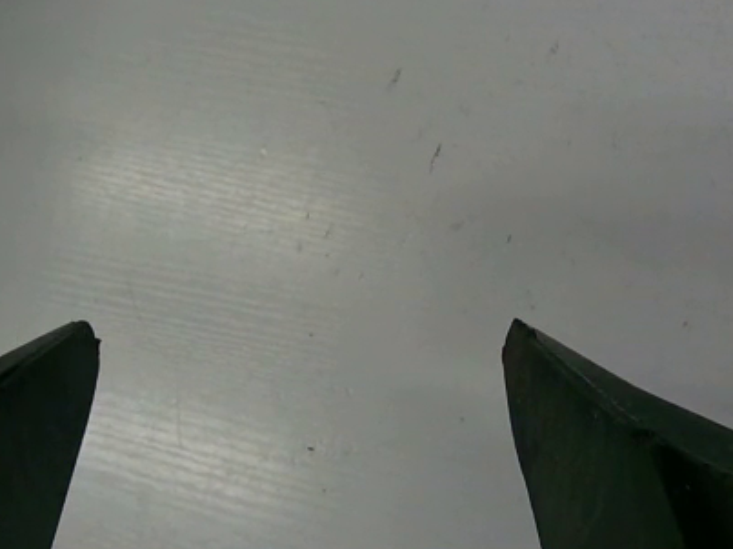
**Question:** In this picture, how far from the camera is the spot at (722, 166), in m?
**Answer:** 0.266 meters

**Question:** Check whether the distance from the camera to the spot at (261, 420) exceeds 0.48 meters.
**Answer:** no

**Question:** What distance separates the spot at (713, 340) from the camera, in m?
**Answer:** 0.264 meters

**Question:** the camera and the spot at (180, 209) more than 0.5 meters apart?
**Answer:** no

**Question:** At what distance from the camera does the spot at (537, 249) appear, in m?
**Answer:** 0.276 meters

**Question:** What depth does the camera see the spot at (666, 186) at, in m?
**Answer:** 0.269 meters

